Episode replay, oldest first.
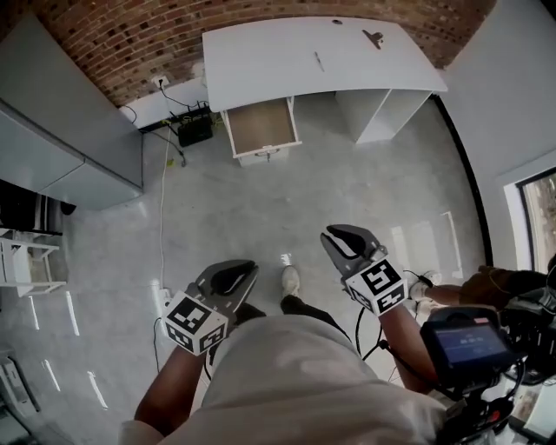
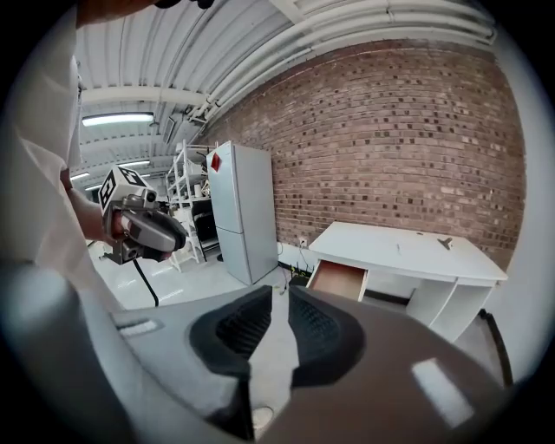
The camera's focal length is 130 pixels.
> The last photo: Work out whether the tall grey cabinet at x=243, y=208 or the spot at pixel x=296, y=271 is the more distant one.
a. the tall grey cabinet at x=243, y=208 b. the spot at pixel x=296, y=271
b
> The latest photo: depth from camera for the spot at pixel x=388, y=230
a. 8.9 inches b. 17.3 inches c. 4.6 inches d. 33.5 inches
d
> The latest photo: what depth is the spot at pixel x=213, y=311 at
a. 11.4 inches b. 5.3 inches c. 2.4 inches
c
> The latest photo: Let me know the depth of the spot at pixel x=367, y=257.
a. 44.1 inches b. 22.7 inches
b
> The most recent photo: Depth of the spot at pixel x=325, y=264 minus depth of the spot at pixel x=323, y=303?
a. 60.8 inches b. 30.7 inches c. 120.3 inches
b
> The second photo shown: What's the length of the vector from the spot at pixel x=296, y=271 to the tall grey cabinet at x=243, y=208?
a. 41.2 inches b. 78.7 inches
a
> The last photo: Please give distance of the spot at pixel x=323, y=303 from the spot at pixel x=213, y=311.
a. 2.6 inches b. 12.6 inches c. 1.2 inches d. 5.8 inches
a
